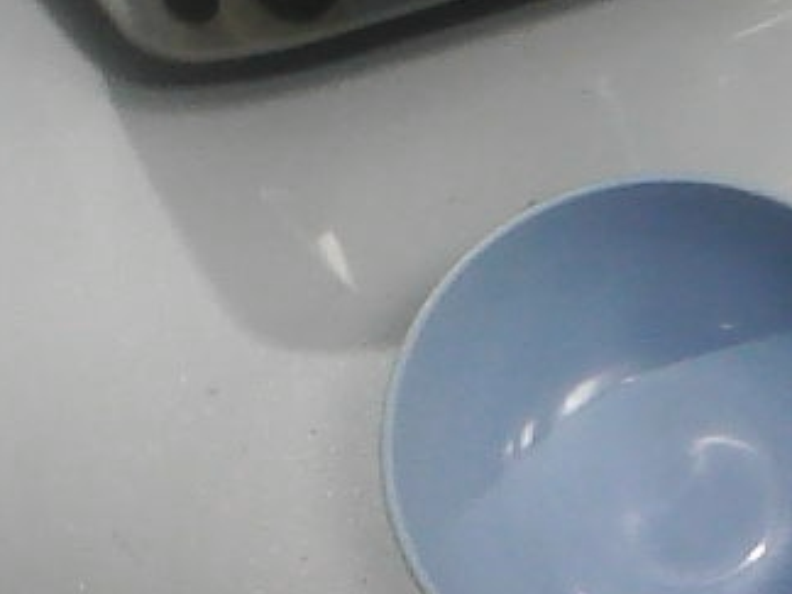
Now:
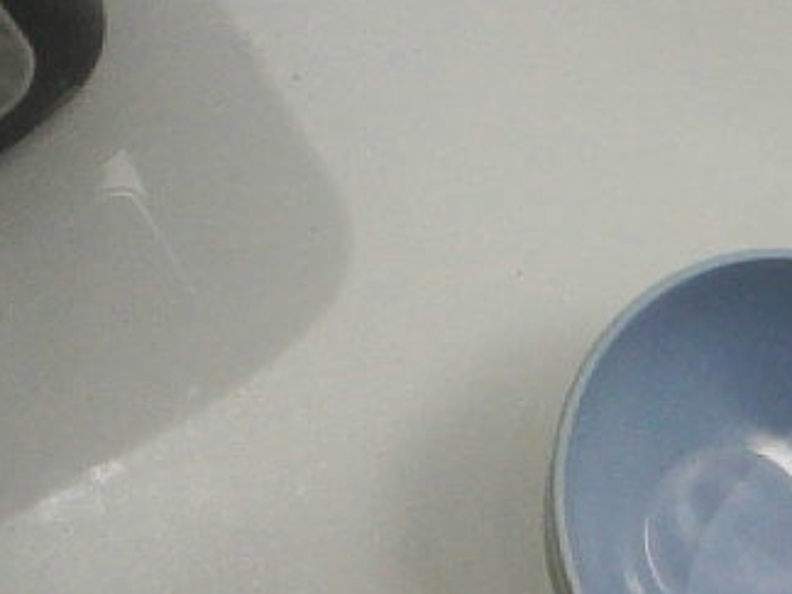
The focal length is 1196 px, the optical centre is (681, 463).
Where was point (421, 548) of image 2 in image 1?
out of view
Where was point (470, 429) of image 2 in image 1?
out of view
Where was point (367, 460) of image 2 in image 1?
out of view
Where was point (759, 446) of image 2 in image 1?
out of view
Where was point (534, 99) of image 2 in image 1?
out of view
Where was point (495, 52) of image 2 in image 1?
out of view
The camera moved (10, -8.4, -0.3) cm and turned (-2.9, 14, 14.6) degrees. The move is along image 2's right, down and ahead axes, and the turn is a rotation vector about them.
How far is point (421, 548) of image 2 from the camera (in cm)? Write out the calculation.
Match in image 1: out of view, so can't triangulate
Depth by eye ≈ 35.3 cm
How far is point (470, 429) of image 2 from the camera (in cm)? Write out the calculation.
Match in image 1: out of view, so can't triangulate
Depth by eye ≈ 36.4 cm
